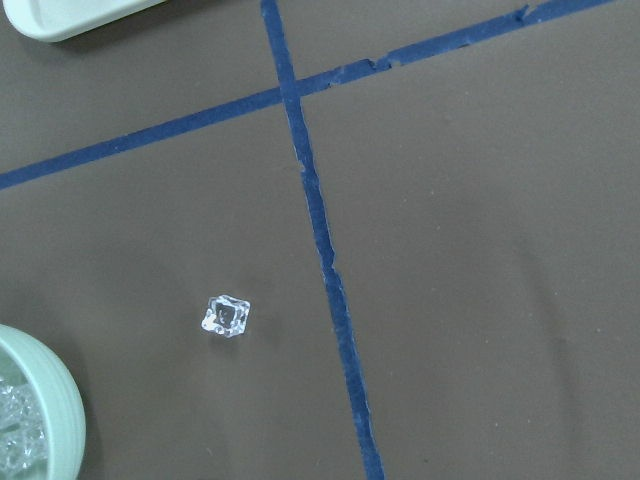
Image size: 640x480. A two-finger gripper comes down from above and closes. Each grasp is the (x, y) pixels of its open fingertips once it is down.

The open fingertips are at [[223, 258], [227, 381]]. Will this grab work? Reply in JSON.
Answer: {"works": false, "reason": "slips"}

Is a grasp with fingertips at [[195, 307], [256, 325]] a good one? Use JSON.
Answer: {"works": true}

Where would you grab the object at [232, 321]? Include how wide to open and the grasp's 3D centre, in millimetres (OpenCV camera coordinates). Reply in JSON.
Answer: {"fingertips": [[190, 306], [260, 328]], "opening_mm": 45, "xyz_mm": [-55, 45, 265]}

